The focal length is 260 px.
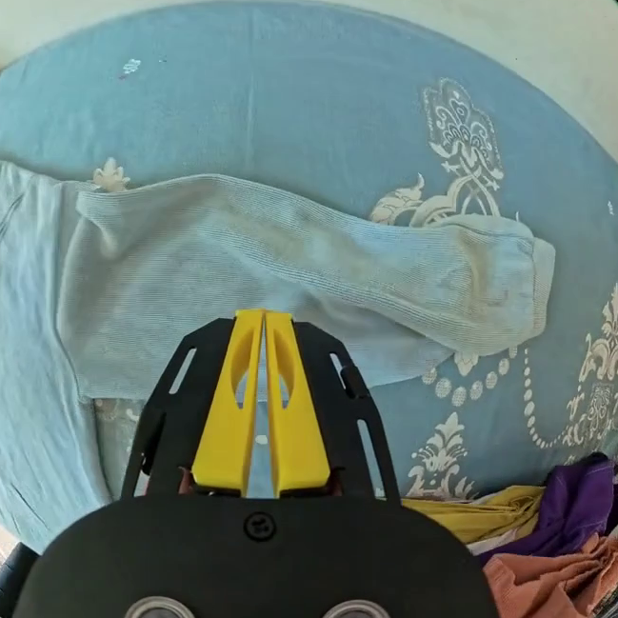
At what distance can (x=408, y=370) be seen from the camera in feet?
0.782

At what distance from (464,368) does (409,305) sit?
0.096 meters

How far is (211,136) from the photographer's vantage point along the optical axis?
20.5cm

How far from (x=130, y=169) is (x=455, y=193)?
0.318 meters

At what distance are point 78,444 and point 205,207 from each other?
29.6cm

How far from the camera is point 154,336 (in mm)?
210

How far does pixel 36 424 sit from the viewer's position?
0.194 meters

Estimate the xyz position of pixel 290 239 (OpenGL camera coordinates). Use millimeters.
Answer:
(-14, 58, -219)

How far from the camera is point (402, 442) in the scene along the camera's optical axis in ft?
0.789

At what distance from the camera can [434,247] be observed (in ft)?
0.761

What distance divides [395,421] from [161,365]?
8.94 inches

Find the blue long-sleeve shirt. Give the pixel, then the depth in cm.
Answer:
(87, 285), 19.2 cm

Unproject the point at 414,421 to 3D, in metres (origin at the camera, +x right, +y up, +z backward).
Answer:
(0.107, -0.108, -0.241)

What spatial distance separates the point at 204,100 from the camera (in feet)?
0.655

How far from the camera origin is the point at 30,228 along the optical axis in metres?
0.181
